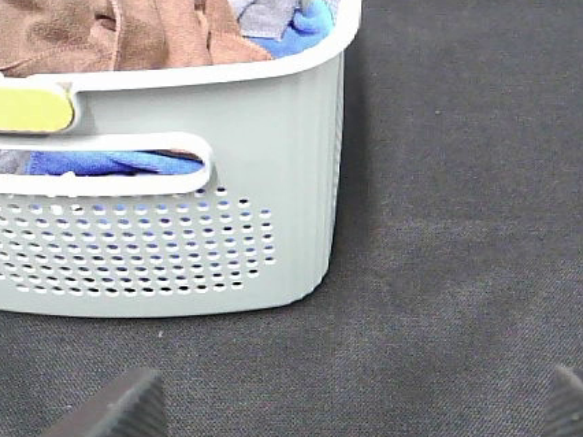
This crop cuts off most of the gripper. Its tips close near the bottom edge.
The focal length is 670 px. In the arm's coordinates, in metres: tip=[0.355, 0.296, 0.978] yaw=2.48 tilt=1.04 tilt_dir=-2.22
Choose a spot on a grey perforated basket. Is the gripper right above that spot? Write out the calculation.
Grey perforated basket: at (155, 230)
Spot straight below the gripper: below the image
Error right in the image ≈ -0.104 m
Error up in the image ≈ 0.174 m
Image right, in the arm's axes = (cos(yaw), sin(yaw)) = (cos(2.48), sin(2.48)) = (-0.789, 0.614)
Image up, in the arm's axes = (-sin(yaw), cos(yaw)) = (-0.614, -0.789)
Move = error right × image right + error up × image up = -0.104 × (-0.789, 0.614) + 0.174 × (-0.614, -0.789) = (-0.025, -0.201) m
New position = tip + move = (0.355, 0.296) + (-0.025, -0.201) = (0.330, 0.095) m
Distance to move = √((-0.025)² + (-0.201)²) = 0.203 m
Lined up (within 0.02 m)? 0.203 ≥ 0.02, so no
